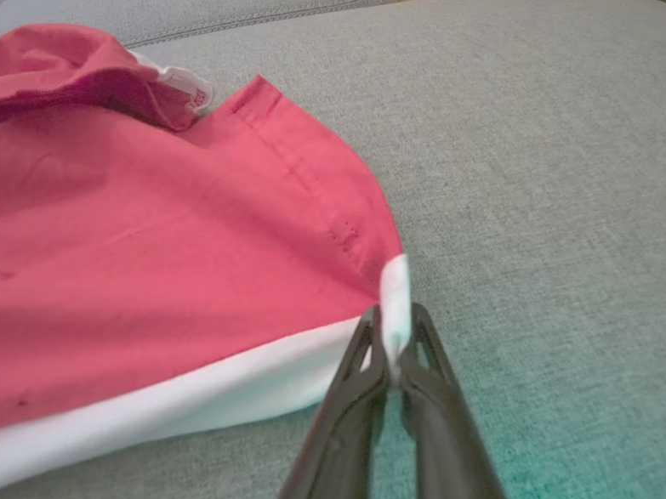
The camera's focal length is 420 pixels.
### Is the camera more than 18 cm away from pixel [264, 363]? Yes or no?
no

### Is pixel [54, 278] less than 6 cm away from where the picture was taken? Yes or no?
no

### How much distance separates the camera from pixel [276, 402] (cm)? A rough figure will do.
It's about 11 cm away.

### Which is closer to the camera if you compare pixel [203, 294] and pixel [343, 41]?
Pixel [203, 294].

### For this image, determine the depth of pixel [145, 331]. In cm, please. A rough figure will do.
Around 12 cm.

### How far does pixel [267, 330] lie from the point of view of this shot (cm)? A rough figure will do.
Its depth is about 12 cm.

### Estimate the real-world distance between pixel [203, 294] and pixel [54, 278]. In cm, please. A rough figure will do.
Around 5 cm, point to point.

